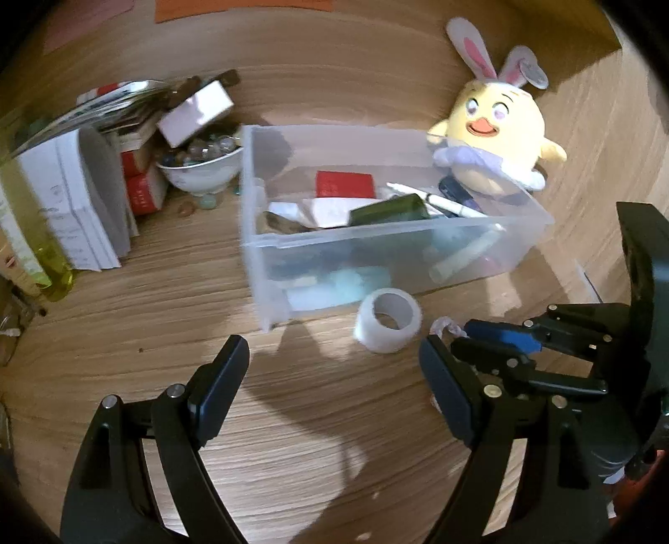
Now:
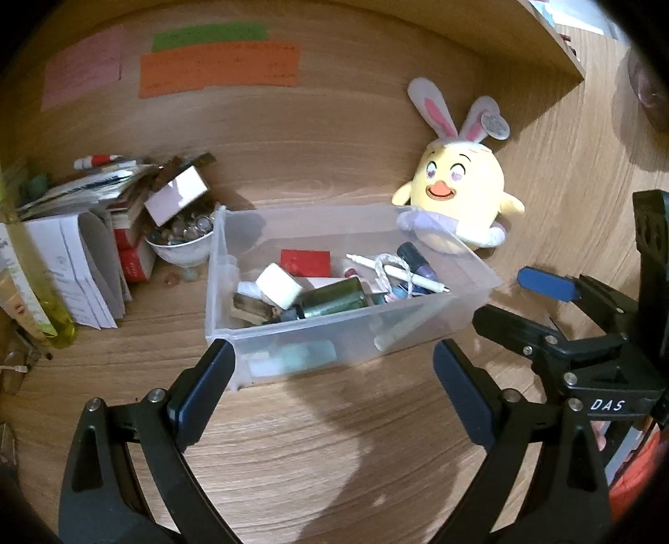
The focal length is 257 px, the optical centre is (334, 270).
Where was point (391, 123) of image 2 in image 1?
[428, 58]
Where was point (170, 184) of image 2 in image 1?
[189, 100]
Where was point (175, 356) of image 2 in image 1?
[191, 292]
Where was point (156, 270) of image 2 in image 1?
[168, 201]
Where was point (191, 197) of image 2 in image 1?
[213, 114]
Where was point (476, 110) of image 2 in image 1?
[515, 57]
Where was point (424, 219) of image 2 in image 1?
[466, 154]
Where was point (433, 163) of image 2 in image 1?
[474, 100]
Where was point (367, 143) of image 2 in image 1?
[404, 75]
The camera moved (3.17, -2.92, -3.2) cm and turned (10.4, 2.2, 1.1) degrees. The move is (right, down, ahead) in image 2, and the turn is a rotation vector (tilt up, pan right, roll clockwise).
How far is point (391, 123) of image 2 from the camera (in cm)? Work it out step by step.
Same point in image 1: (428, 58)
Lens distortion: too large to triangulate
Depth by eye ≈ 34.8 cm
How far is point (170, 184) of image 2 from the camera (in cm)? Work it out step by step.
Same point in image 1: (189, 100)
Lens distortion: too large to triangulate
Depth by eye ≈ 22.7 cm
